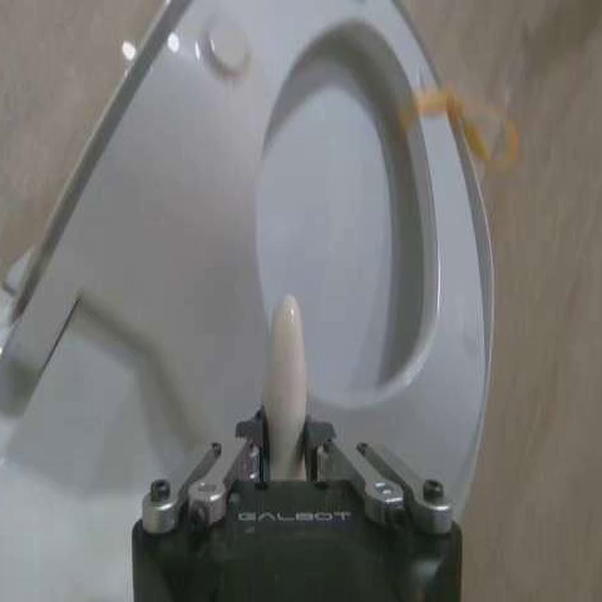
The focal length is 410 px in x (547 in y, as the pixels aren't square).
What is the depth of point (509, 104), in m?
0.997
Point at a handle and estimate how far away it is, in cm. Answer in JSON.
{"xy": [287, 364], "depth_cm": 19.3}
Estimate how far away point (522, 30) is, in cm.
102.9
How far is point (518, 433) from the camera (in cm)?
67.4
